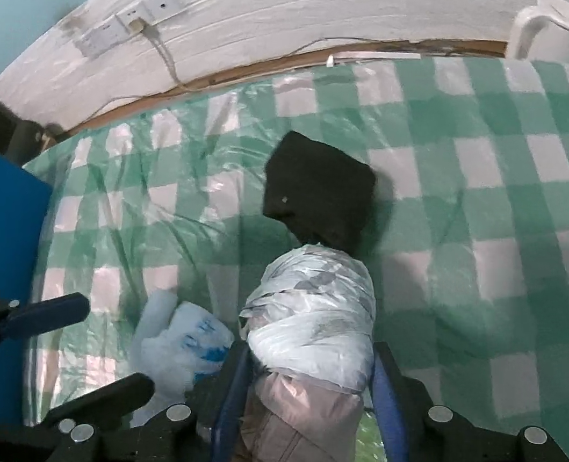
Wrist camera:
Prompt: what is distance between the surface at x=527, y=124 and the surface at x=259, y=321
[mm]
Response: approx 217 mm

Prompt: what is distance between the surface at x=510, y=281 and the surface at x=73, y=387
[mm]
Response: approx 319 mm

Prompt: what is distance between the surface at x=295, y=354 and the surface at x=253, y=168
[mm]
Response: approx 156 mm

Prompt: Which sits closer to the camera, the surface at x=510, y=281 or the surface at x=259, y=321, in this frame?
Response: The surface at x=259, y=321, I think.

